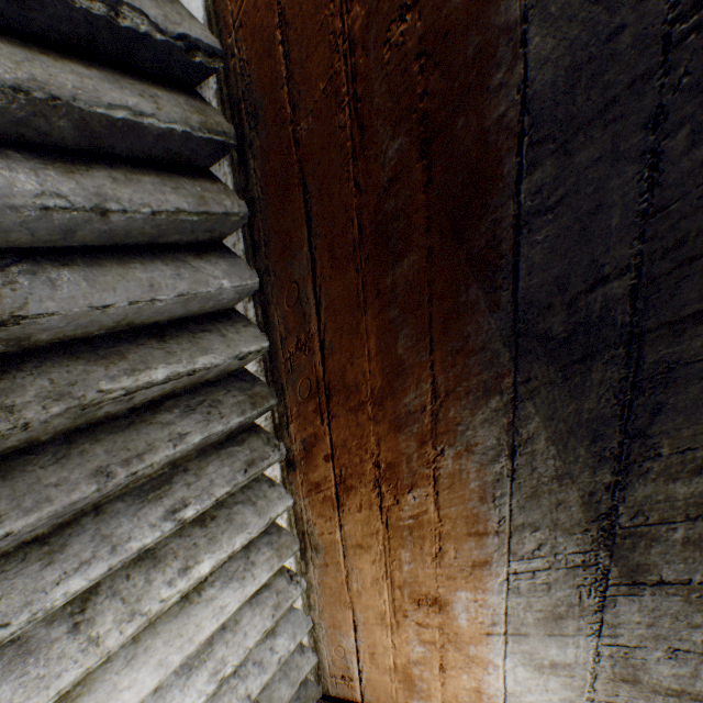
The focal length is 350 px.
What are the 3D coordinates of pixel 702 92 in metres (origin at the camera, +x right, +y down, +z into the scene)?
(0.71, -0.52, 0.71)

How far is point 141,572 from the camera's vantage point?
144 centimetres

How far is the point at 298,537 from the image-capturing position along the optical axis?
2076mm

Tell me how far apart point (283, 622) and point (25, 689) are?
131cm

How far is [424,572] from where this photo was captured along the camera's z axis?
5.02ft

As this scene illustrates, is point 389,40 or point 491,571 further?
point 491,571

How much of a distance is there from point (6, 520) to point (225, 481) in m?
0.75

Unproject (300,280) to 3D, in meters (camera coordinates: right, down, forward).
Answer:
(-0.22, -0.31, 1.52)

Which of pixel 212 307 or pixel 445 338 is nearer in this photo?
pixel 445 338

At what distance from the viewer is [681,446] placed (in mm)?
877

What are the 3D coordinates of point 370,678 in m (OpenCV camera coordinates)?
(0.11, 1.86, 2.00)

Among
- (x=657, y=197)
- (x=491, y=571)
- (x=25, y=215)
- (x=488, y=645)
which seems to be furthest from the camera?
(x=488, y=645)

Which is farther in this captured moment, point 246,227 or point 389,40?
point 246,227

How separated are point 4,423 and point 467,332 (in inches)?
55.4

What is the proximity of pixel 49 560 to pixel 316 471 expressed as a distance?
104cm

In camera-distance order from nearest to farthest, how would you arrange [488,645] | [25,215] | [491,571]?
[25,215], [491,571], [488,645]

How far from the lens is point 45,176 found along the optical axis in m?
1.07

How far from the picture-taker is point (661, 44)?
2.39 ft

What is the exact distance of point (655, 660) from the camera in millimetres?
1047

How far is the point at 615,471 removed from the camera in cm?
98

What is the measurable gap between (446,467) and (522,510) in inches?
10.9

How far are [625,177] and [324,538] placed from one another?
77.3 inches

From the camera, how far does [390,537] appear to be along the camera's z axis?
1.60 meters
